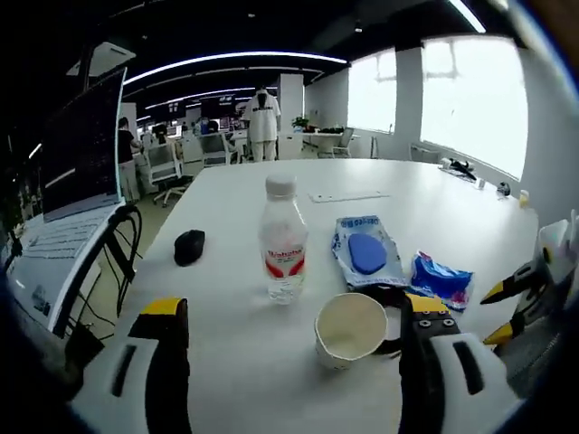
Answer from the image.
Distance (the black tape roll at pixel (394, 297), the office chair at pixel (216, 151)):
2.76 meters
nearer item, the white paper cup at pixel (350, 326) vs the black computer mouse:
the white paper cup
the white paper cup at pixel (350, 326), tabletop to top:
0.08 meters
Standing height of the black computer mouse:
0.03 meters
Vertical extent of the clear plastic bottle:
0.18 meters
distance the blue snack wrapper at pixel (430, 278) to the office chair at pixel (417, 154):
2.58 meters
